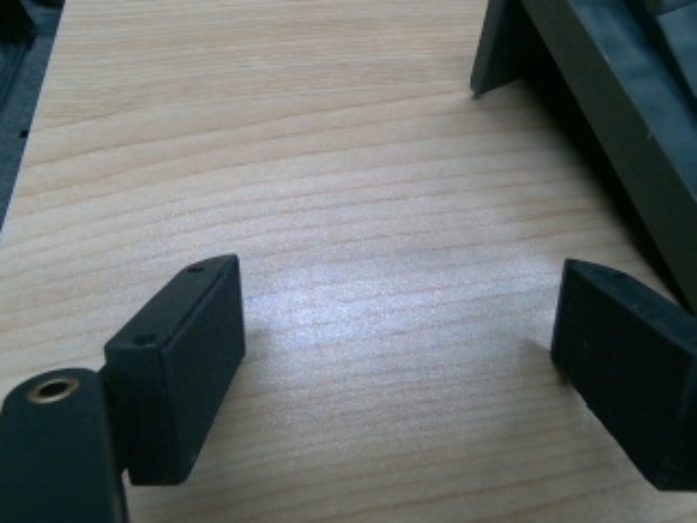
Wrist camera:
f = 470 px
I'd like the distance from the camera to the surface at (59,388). Measure in meters. Roughly is fine.
Answer: 0.06 metres
depth from camera for the surface at (218,430)
Measure in meters. Roughly is fine.
Answer: 0.10 metres
At what distance from the camera does the surface at (258,44) appear? Measure in meters. Roughly is fine.
Answer: 0.16 metres
Between the surface at (308,288) and the surface at (689,412), which is further from where the shot was taken?
Answer: the surface at (308,288)
Estimate the camera's range to the surface at (497,55). Measure in meters. Roughly is fine.
Answer: 0.13 metres
